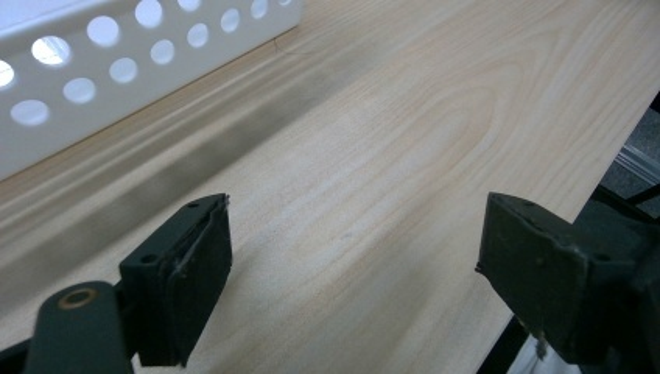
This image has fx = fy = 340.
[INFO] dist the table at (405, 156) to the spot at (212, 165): 8 centimeters
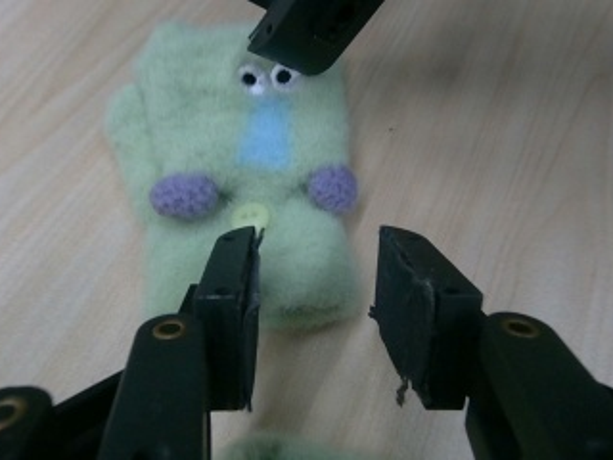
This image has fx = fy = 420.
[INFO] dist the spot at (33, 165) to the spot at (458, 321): 15 centimeters
